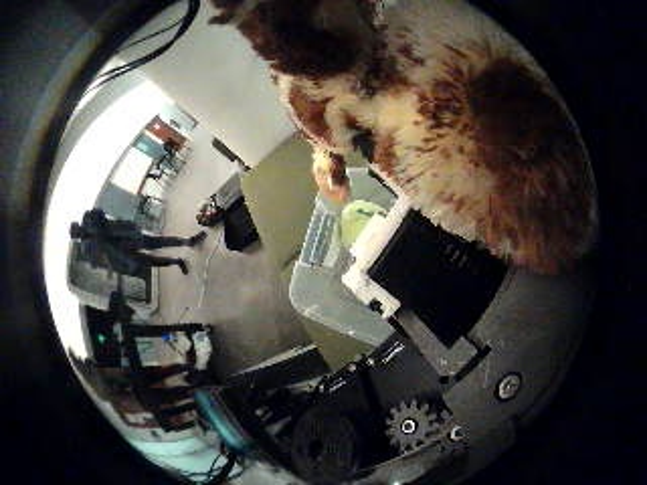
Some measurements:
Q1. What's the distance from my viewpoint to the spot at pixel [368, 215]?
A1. 32.3 cm

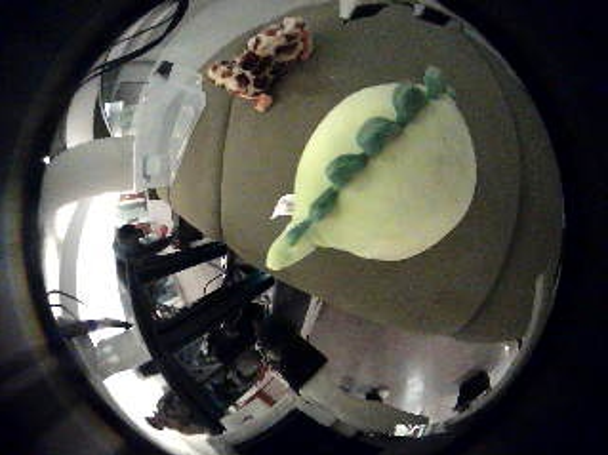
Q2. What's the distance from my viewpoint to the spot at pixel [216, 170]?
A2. 29.8 cm

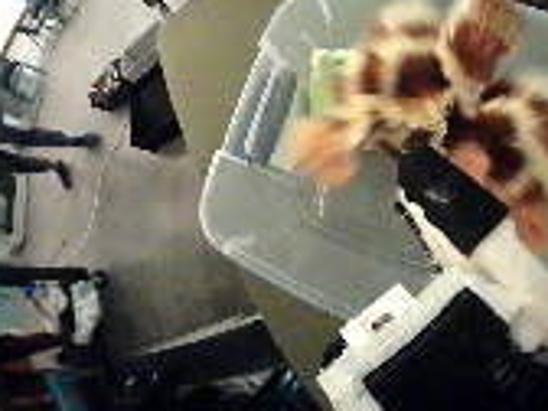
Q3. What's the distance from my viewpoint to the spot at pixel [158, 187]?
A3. 120.7 cm

